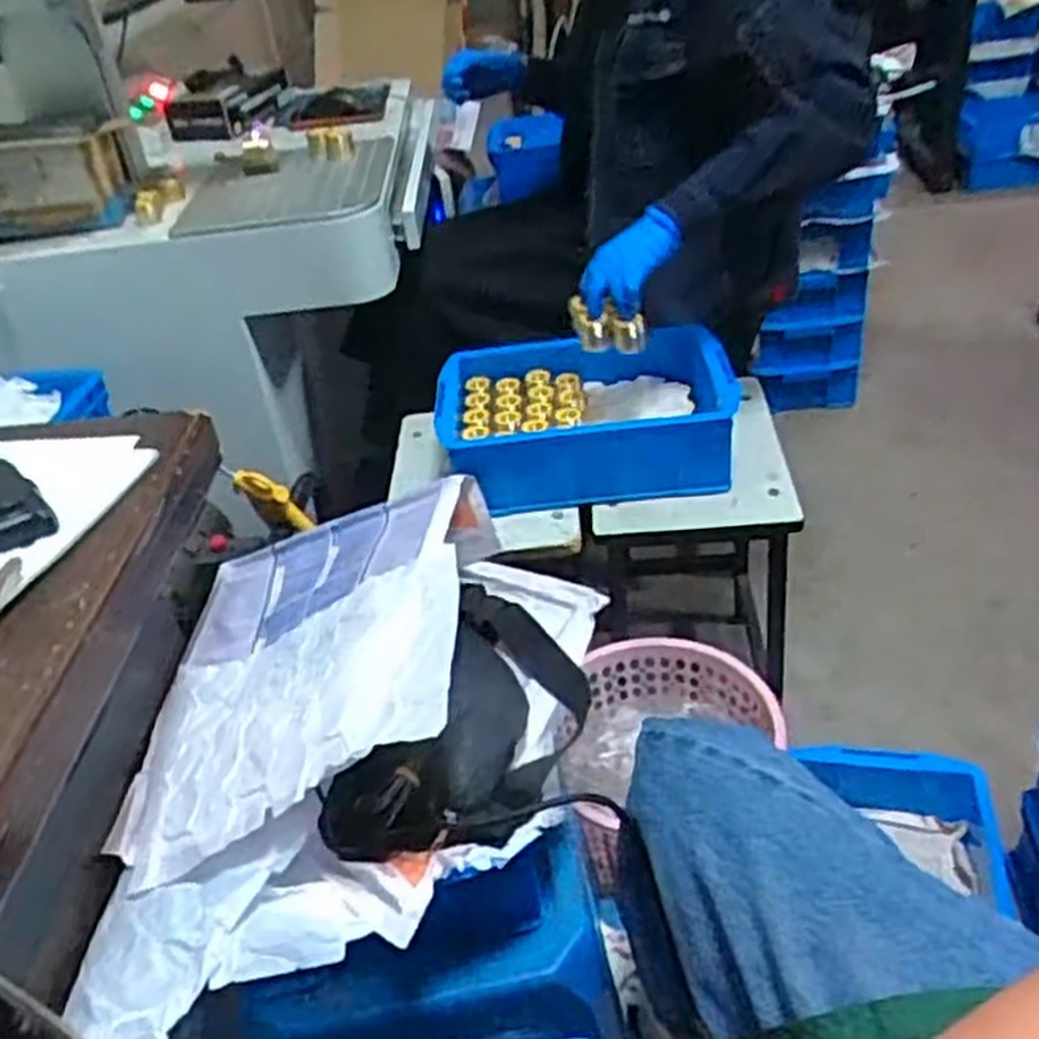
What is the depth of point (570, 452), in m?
1.17
